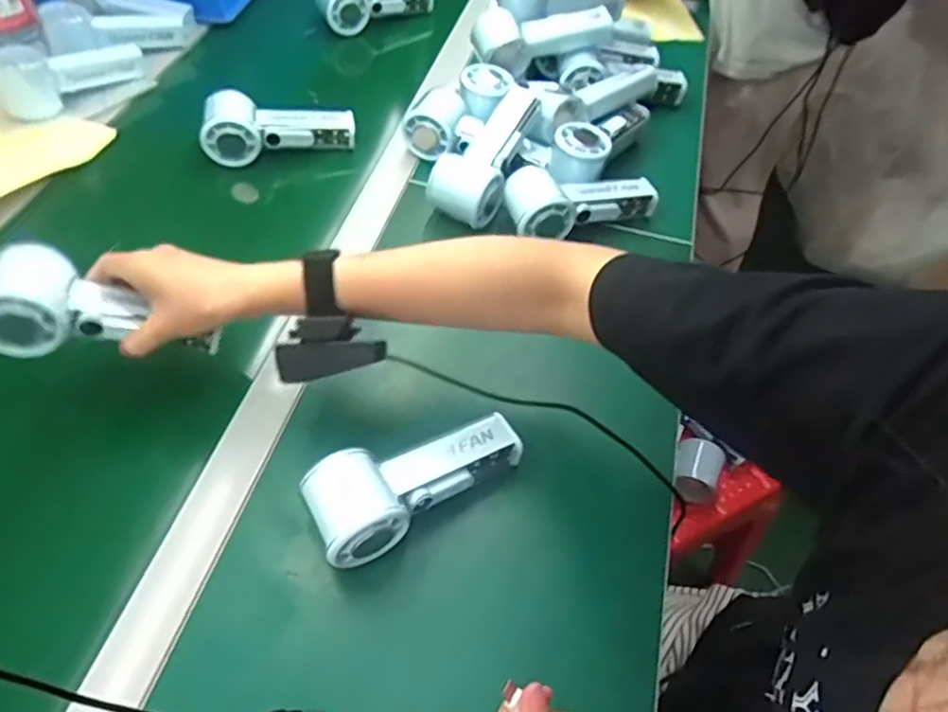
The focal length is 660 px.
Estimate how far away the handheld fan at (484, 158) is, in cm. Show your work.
Endpoints: (516, 84), (462, 222)
True span ≈ 15.0 cm
Apparent span = √((516 - 462)² + (222 - 84)²) = 148 px
Depth = focal length × true span / apparent span = 660 × 15.0 / 148 = 66.9 cm
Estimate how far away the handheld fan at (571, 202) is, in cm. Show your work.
Endpoints: (503, 196), (654, 211)
True span ≈ 14.6 cm
Apparent span = √((654 - 503)² + (211 - 196)²) = 152 px
Depth = focal length × true span / apparent span = 660 × 14.6 / 152 = 63.4 cm
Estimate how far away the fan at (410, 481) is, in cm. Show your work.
Endpoints: (315, 526), (511, 426)
True span ≈ 15.5 cm
Apparent span = √((511 - 315)² + (526 - 426)²) = 220 px
Depth = focal length × true span / apparent span = 660 × 15.5 / 220 = 46.5 cm
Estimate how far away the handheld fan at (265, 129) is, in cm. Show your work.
Endpoints: (202, 120), (354, 147)
True span ≈ 16.3 cm
Apparent span = √((354 - 202)² + (147 - 120)²) = 154 px
Depth = focal length × true span / apparent span = 660 × 16.3 / 154 = 69.9 cm
